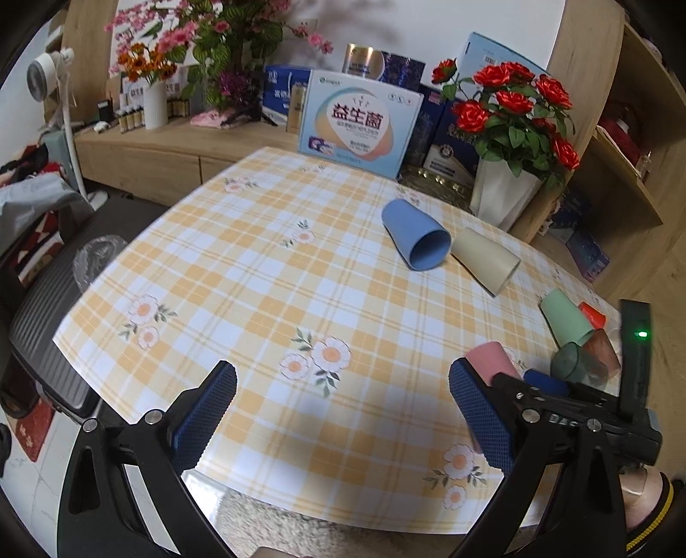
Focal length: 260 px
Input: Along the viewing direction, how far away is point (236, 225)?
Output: I'd say 345 mm.
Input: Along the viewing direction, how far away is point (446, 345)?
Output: I'd say 287 mm.
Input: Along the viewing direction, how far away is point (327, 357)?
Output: I'd say 248 mm.
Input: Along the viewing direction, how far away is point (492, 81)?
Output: I'd say 315 mm.
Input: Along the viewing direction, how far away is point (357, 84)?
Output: I'd say 477 mm.
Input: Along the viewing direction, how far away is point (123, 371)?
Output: I'd say 180 mm.
